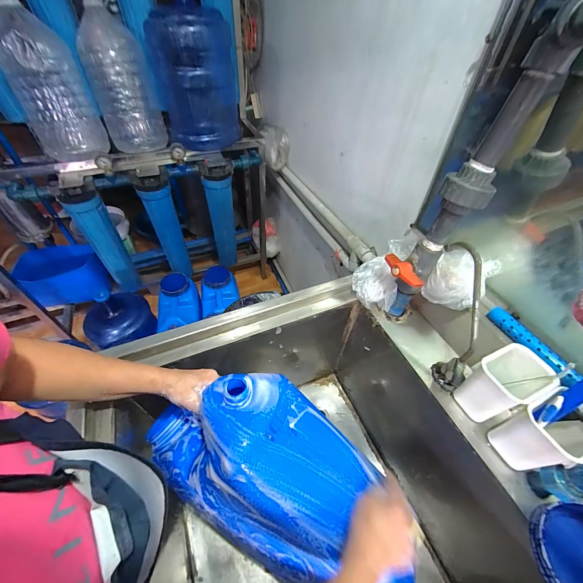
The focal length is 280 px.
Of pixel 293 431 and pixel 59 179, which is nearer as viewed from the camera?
pixel 293 431

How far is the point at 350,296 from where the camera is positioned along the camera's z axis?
24.93 inches

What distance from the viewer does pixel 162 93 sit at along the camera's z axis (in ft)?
3.466

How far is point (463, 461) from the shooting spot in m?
0.478

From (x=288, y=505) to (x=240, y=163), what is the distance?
45.79 inches

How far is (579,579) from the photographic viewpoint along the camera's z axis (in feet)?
1.149

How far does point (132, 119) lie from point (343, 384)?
3.838ft

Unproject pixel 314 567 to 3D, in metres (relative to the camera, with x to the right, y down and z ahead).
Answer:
(0.033, 0.398, 0.405)

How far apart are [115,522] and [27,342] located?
0.259 meters

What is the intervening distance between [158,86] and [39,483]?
4.231 feet

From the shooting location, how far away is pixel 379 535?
1.154ft

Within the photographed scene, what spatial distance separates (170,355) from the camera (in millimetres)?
521

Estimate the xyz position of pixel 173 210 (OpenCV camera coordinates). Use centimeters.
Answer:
(-52.4, -35.9, 120.6)

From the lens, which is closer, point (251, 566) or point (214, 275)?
point (251, 566)

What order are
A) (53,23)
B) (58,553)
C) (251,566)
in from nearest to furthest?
(58,553) → (251,566) → (53,23)

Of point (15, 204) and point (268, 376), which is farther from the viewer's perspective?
point (15, 204)

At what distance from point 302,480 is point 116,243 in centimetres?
120.2

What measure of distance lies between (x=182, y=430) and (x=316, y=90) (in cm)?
116.6

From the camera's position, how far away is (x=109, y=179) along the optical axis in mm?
1007

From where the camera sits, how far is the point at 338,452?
43.2 centimetres

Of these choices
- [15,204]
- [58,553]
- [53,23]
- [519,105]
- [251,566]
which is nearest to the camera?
[58,553]

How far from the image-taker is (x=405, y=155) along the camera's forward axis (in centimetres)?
66.6

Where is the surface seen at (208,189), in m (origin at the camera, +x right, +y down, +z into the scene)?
(-0.354, -0.433, 1.158)
